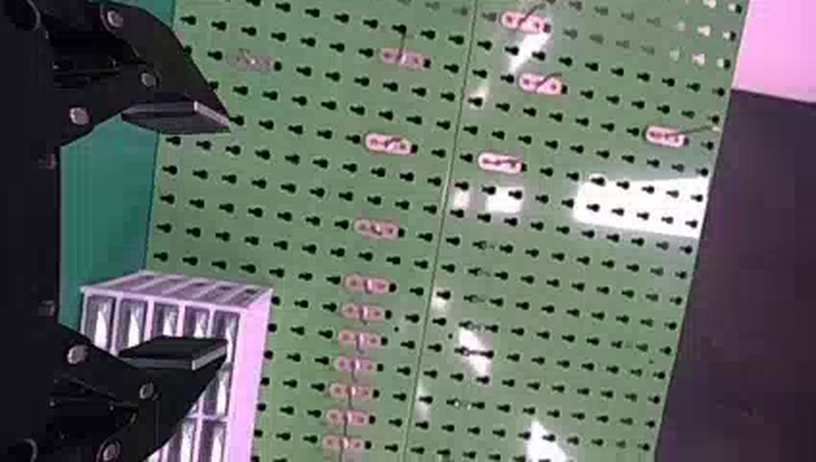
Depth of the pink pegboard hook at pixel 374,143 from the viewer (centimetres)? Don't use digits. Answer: seventy-two centimetres
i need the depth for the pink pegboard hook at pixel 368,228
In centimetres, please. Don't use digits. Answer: seventy-three centimetres
